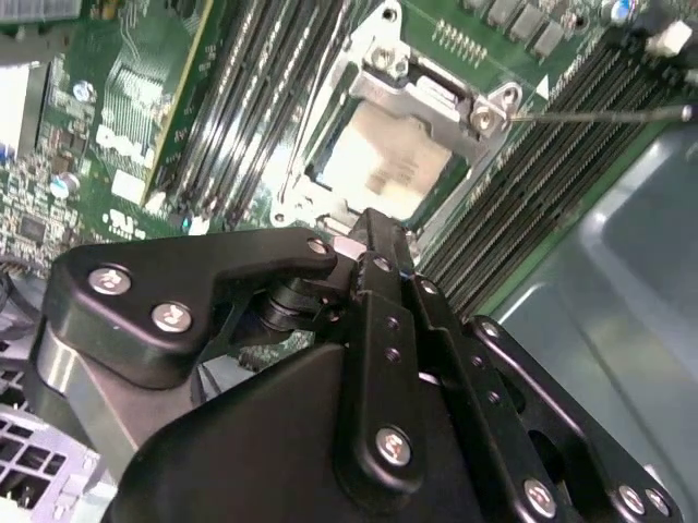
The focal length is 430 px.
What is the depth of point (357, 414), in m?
0.066
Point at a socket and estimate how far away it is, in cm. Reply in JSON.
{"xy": [376, 68], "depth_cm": 16.5}
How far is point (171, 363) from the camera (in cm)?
6.6
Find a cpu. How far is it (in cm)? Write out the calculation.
Pixel: (384, 163)
Edge pixels: (358, 208), (414, 118)
Apparent size = sqrt((414 - 358)**2 + (208 - 118)**2) = 106 px
True size ~ 4.4 cm
Depth = focal length * true size / apparent size = 430 * 4.4 / 106 = 17.8 cm
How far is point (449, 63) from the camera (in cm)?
16.6
